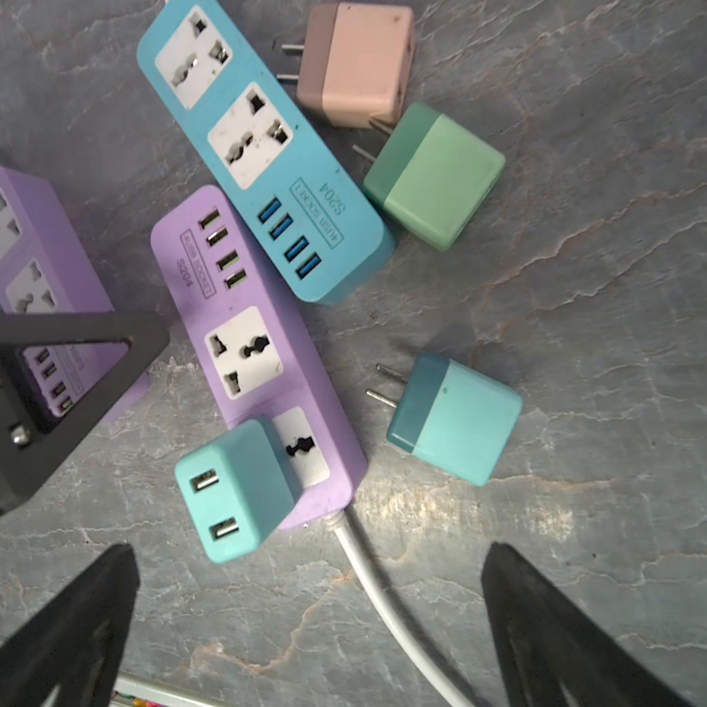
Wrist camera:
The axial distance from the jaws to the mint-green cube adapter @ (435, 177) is 111 mm.
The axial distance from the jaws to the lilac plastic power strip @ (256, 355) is 105 mm.
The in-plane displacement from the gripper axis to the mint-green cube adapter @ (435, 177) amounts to 54 mm right and 70 mm up.
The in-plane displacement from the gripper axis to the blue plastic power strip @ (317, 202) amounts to 7 mm right and 60 mm up.
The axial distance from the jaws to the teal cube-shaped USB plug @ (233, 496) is 45 mm.
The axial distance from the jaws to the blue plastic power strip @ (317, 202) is 121 mm.
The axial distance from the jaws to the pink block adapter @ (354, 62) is 142 mm.
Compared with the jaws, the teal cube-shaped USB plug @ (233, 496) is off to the left.
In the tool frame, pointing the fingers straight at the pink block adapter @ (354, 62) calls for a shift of 23 mm right and 111 mm up.
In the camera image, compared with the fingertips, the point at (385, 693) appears lower.
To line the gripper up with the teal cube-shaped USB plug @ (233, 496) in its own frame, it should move 26 mm left and 26 mm down.
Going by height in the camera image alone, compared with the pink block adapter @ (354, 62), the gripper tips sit lower.
